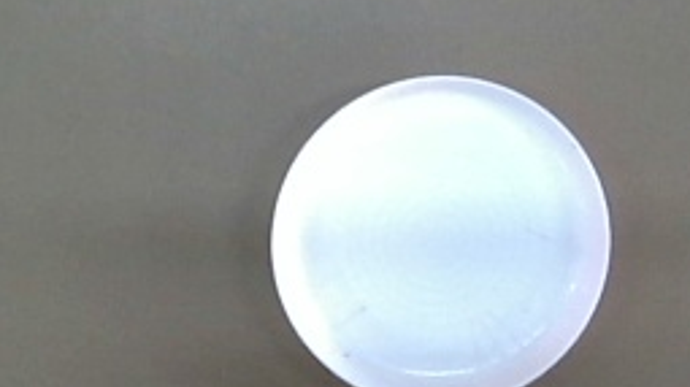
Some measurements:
[request] the white round plate, width
Round it.
[reply] 0.19 meters
